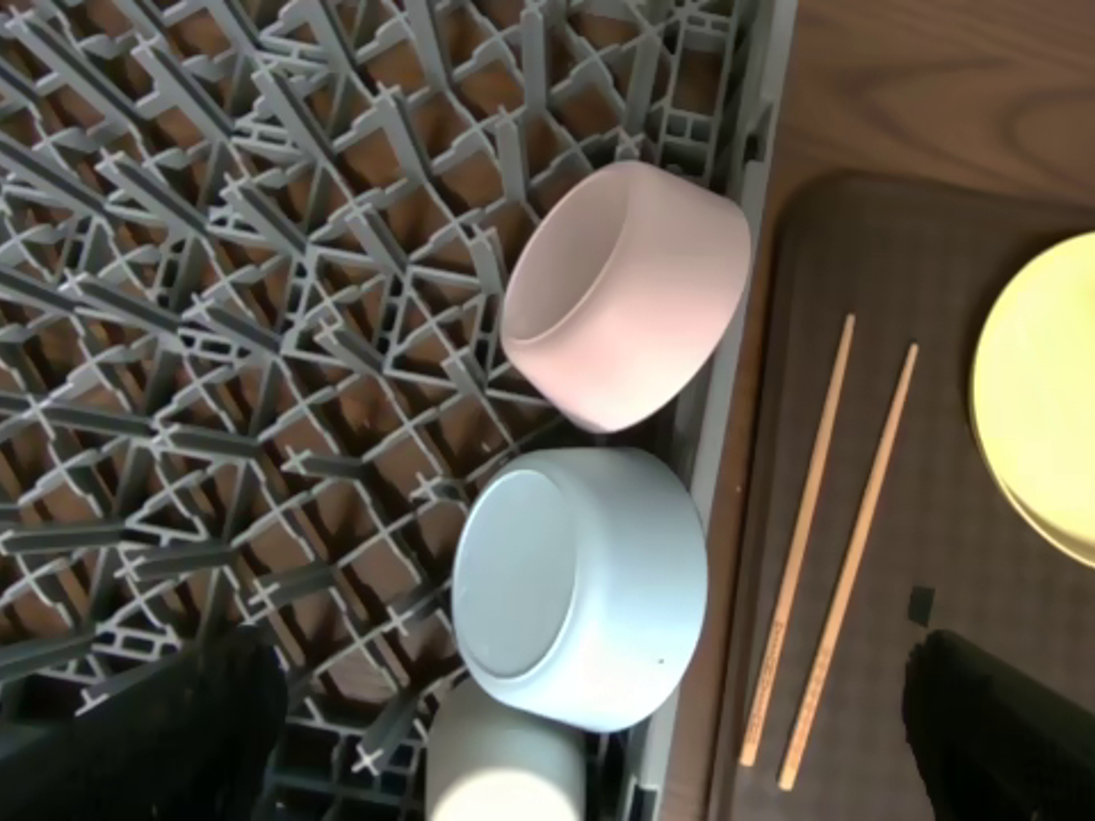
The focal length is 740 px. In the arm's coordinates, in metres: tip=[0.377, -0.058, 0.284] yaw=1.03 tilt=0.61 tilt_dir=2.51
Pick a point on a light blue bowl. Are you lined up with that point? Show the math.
Light blue bowl: pixel (578, 587)
Spot straight below the gripper: (549, 577)
Offset right in the image ≈ 0.010 m
Offset up in the image ≈ -0.002 m
Image right, in the arm's axes = (cos(yaw), sin(yaw)) = (cos(1.03), sin(1.03)) = (0.515, 0.857)
Image up, in the arm's axes = (-sin(yaw), cos(yaw)) = (-0.857, 0.515)
Move = offset right × image right + offset up × image up = 0.010 × (0.515, 0.857) + (-0.002) × (-0.857, 0.515) = (0.007, 0.008) m
Goal = tip + move = (0.377, -0.058) + (0.007, 0.008) = (0.384, -0.050) m
Length of the move = √(0.007² + 0.008²) = 0.011 m
Lined up (within 0.02 m)? 0.011 < 0.02, so yes
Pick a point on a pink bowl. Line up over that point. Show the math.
Pink bowl: pixel (626, 297)
Spot straight below the gripper: (549, 577)
Offset right in the image ≈ 0.025 m
Offset up in the image ≈ 0.102 m
Image right, in the arm's axes = (cos(yaw), sin(yaw)) = (cos(1.03), sin(1.03)) = (0.515, 0.857)
Image up, in the arm's axes = (-sin(yaw), cos(yaw)) = (-0.857, 0.515)
Move = offset right × image right + offset up × image up = 0.025 × (0.515, 0.857) + 0.102 × (-0.857, 0.515) = (-0.075, 0.074) m
Goal = tip + move = (0.377, -0.058) + (-0.075, 0.074) = (0.302, 0.016) m
Length of the move = √((-0.075)² + 0.074²) = 0.105 m
Already lined up (within 0.02 m)? 0.105 ≥ 0.02, so no
